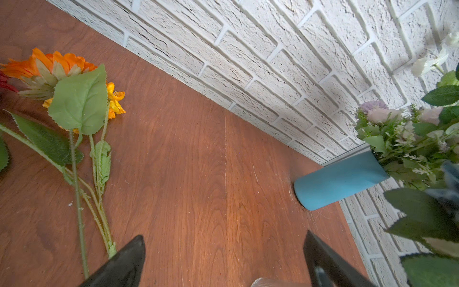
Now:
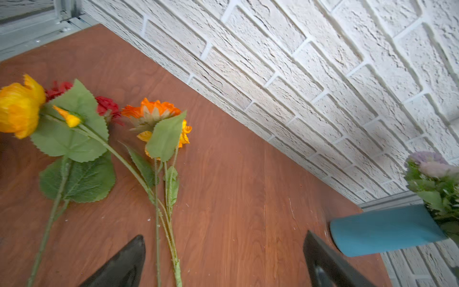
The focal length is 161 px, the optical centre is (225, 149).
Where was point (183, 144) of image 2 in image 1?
[118, 114]
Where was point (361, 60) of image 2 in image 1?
[310, 6]
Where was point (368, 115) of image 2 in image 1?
[323, 71]
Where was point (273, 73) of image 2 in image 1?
[222, 27]
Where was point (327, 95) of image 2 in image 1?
[281, 50]
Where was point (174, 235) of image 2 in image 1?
[108, 217]
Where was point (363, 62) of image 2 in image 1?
[313, 7]
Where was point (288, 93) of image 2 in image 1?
[242, 50]
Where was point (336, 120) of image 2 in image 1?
[293, 79]
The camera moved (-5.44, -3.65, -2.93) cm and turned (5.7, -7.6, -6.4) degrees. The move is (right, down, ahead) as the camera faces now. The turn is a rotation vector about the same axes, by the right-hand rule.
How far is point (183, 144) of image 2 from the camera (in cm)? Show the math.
In image 1: (118, 114)
Lens distortion: small
Without the rotation = (118, 114) rotated by (-5.7, 7.6, 6.4) degrees = (151, 123)
Shift in x = 151 - 183 = -32 px
Pixels from centre = 151 - 225 = -74 px
Depth = (focal length × move right - pixels from centre × move ahead) / shift = (161 × (-5.44) - (-74) × (-2.93)) / (-32) = (-875.84 - 216.82) / (-32) = -1092.66 / (-32) = 34.1 cm
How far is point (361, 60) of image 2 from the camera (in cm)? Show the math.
In image 1: (310, 6)
Lens distortion: small, but non-square pixels can throw off triangulation
Depth by eye ≈ 36.9 cm
